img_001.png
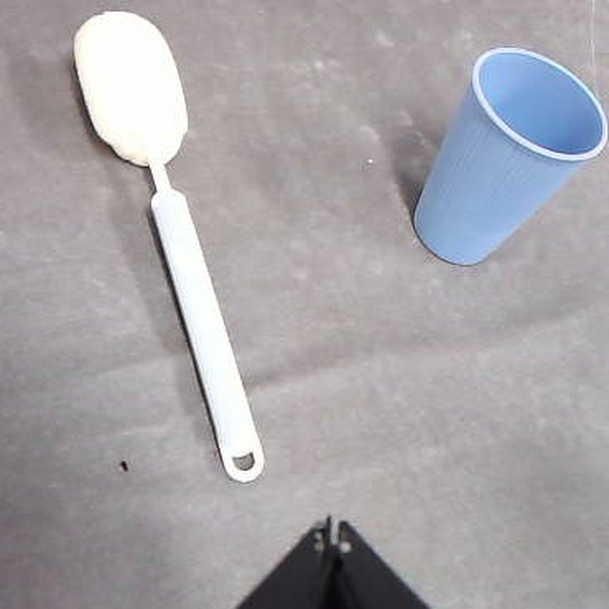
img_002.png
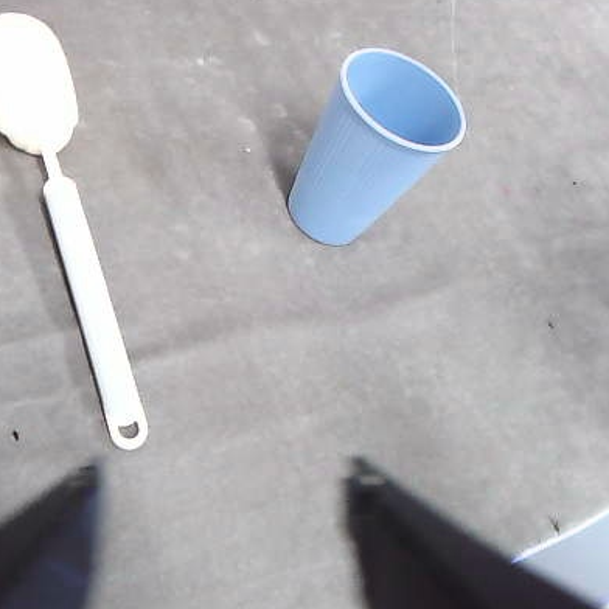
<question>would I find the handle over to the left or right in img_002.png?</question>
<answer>left</answer>
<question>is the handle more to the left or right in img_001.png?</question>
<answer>left</answer>
